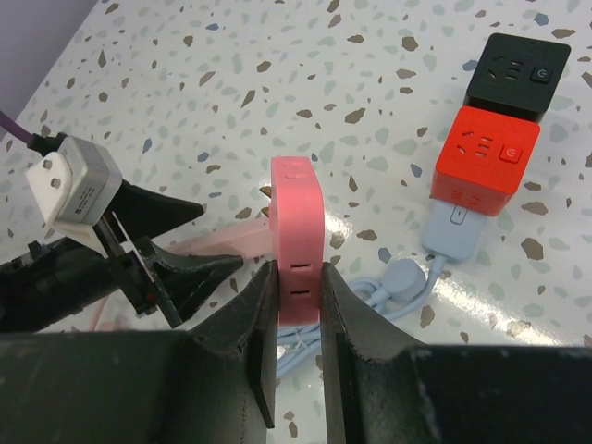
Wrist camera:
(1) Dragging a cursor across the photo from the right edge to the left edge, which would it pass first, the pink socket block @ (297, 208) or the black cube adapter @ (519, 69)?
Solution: the black cube adapter
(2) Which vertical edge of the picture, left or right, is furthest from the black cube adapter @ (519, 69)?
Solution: left
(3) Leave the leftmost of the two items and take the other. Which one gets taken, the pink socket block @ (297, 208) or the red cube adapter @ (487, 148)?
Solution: the red cube adapter
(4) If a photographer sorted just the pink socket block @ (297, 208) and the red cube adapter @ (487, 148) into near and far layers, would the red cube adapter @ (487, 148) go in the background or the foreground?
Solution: the background
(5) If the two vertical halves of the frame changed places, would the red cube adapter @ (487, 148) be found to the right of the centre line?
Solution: no
